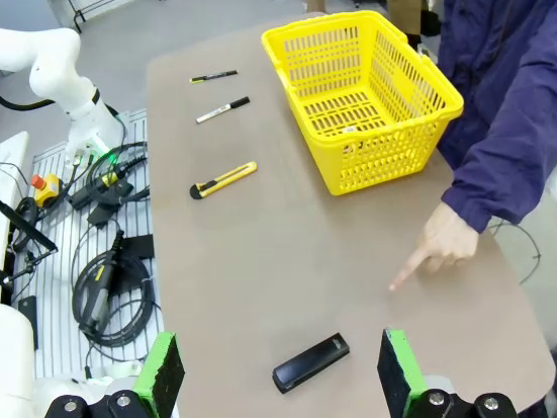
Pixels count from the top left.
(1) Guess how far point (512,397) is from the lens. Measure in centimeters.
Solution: roughly 41.1 cm
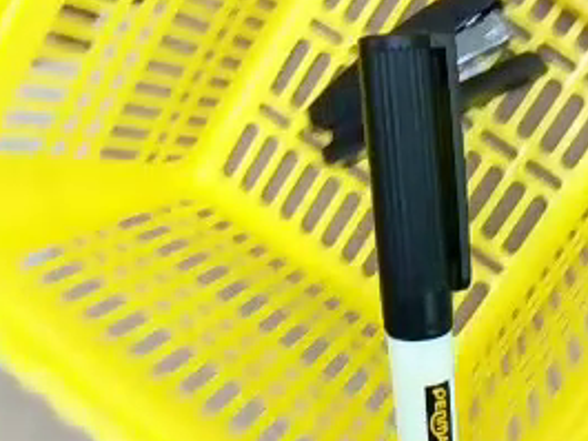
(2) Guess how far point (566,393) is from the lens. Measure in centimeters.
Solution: roughly 23.7 cm
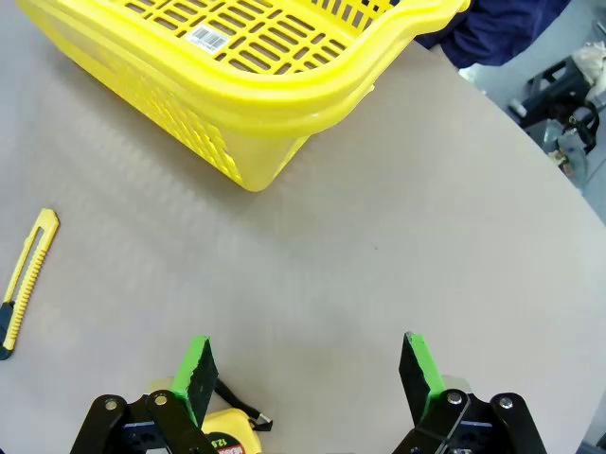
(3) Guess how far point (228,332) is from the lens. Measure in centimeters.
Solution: roughly 25.1 cm
